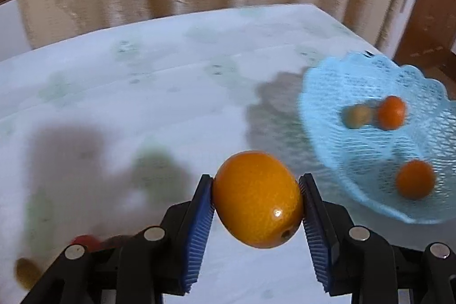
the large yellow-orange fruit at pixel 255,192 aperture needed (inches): 1.3
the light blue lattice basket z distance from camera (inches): 10.9
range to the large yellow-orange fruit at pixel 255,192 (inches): 3.9
